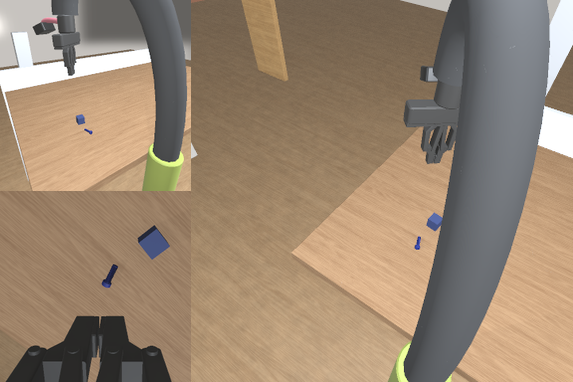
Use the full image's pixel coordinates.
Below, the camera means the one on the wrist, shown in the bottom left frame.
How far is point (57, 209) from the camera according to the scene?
1.040ft

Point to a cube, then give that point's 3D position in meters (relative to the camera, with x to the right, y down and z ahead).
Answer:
(153, 242), at (0.066, -0.050, 0.293)

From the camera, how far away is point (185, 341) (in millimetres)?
369

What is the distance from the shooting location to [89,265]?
34.0 cm

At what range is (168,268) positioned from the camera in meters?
0.33

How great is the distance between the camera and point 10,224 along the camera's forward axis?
1.087 ft

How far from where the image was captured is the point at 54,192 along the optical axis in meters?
0.31

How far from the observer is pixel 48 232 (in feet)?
1.08

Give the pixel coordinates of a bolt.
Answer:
(109, 276)

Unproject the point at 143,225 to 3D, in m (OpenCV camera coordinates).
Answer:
(0.059, -0.075, 0.312)

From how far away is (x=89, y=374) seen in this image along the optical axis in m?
0.41
